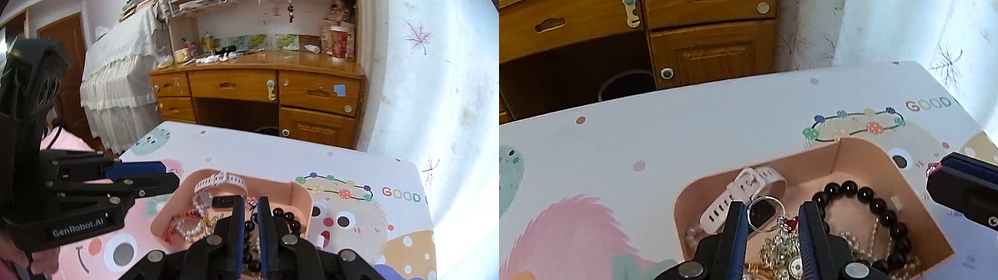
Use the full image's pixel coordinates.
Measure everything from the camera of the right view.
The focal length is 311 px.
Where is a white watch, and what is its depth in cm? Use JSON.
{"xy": [741, 193], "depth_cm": 20.6}
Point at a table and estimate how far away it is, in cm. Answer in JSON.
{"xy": [608, 145], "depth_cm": 30.0}
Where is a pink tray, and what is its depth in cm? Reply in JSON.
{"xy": [863, 156], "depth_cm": 26.5}
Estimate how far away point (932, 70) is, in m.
0.44
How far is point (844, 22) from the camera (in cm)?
48.2
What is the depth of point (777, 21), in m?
0.84
